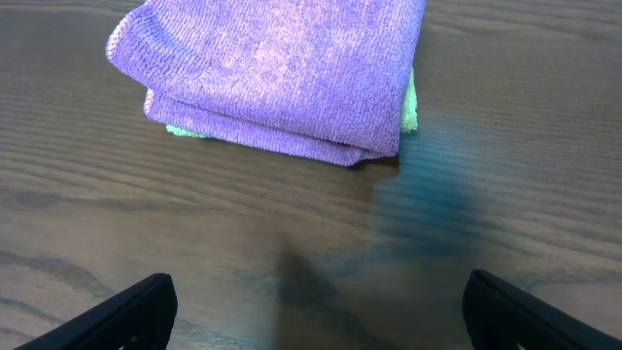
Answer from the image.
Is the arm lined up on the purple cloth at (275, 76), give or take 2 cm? no
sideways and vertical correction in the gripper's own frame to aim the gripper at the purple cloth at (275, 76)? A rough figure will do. 2 cm left and 5 cm up
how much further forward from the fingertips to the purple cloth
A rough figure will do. 8 cm
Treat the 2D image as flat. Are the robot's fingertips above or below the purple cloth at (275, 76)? below
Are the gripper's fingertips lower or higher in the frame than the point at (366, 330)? higher
